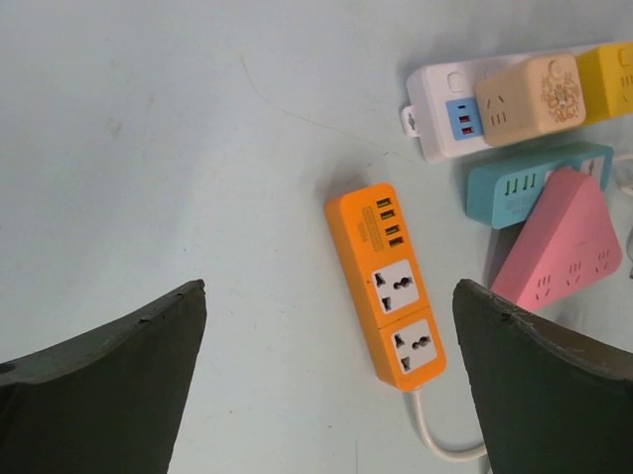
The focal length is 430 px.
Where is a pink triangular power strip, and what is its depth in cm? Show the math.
Pixel: (565, 255)
Edge pixels: (538, 307), (600, 191)
Size in the image = √((600 − 538)² + (307 − 191)²) = 132 px
Physical size ≈ 11.5 cm
Depth = focal length × physical size ÷ size in the image = 430 × 11.5 ÷ 132 = 37.5 cm
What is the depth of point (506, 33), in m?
0.425
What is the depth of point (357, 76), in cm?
35.7
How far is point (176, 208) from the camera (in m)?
0.297
